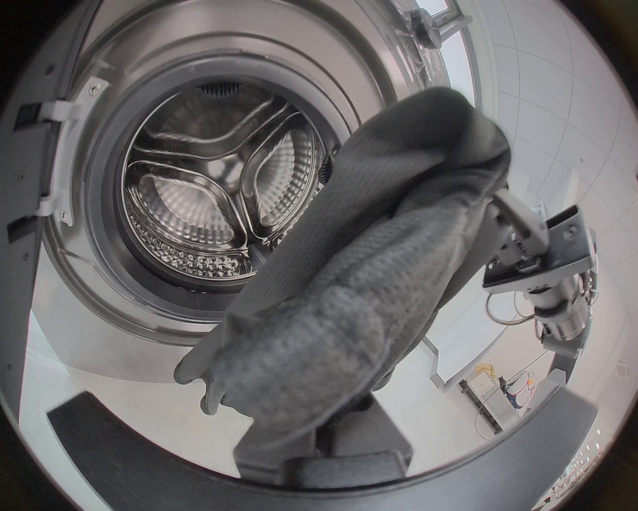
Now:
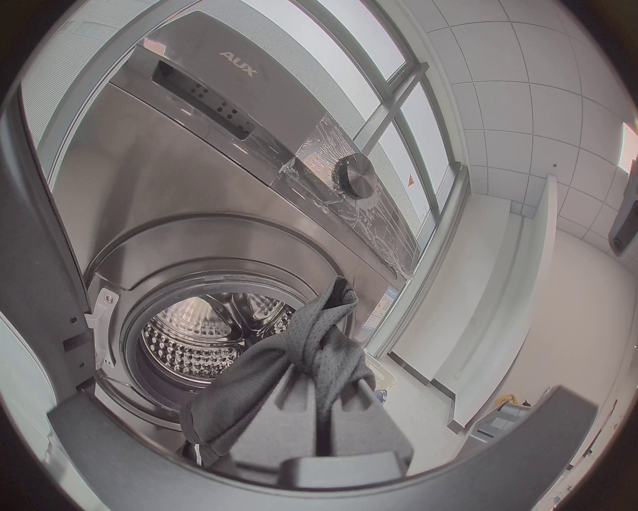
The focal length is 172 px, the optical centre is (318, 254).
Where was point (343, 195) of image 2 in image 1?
[412, 35]
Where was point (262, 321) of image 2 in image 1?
[270, 228]
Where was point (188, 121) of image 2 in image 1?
out of view
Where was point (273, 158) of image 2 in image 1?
out of view
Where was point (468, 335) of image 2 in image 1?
[461, 295]
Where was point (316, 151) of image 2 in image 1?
out of view
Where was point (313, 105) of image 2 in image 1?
out of view
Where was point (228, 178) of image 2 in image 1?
out of view
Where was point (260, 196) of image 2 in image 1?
out of view
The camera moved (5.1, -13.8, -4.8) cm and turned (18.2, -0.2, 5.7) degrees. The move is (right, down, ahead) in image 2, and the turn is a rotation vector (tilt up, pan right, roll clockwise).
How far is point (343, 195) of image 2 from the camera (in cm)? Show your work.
In image 1: (412, 35)
Lens distortion: too large to triangulate
Estimated depth ≈ 20.4 cm
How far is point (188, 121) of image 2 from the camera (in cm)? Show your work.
In image 1: out of view, so can't triangulate
Estimated depth ≈ 10.3 cm
